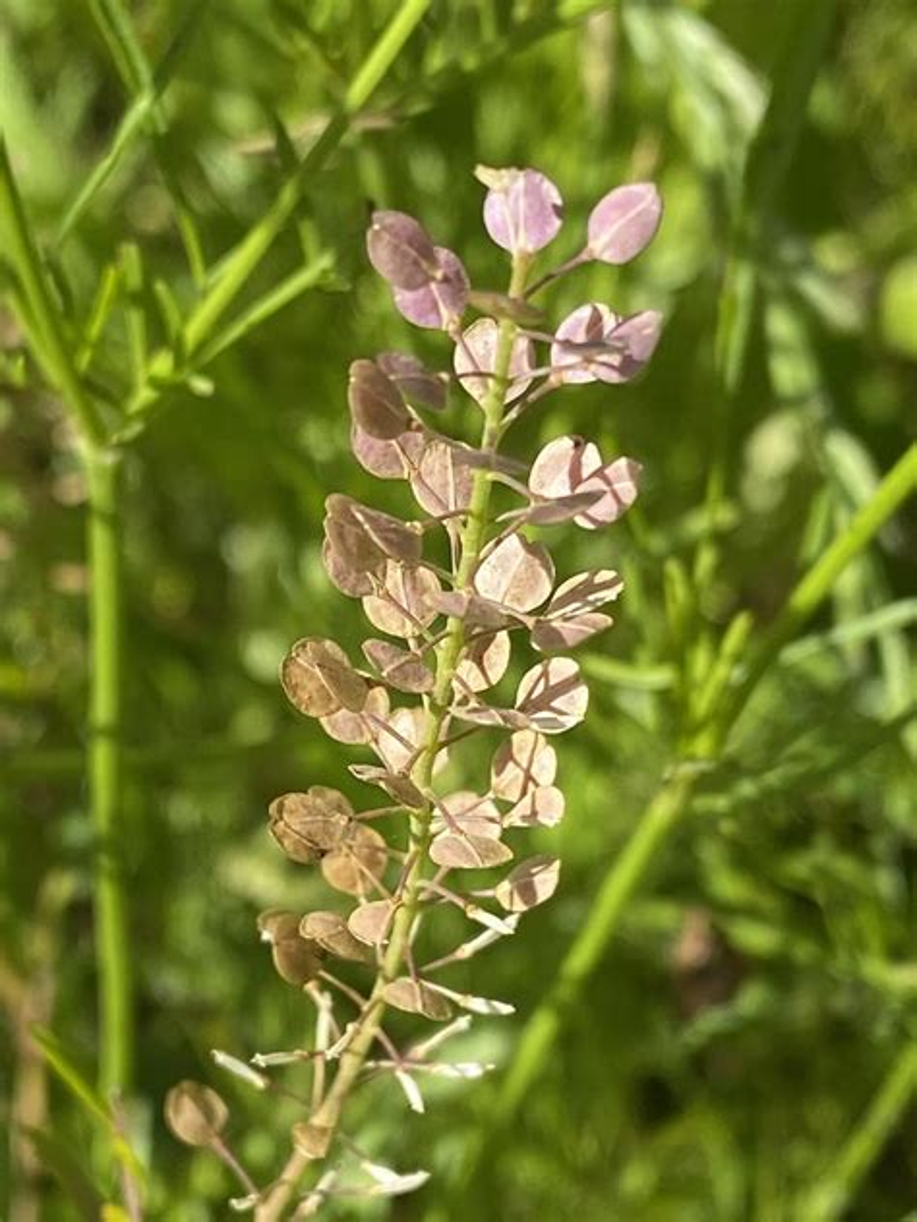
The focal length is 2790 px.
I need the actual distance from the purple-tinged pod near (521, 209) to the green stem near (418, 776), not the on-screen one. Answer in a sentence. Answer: The estimated distance from the green stem near (418, 776) to the purple-tinged pod near (521, 209) is 0.8 inches.
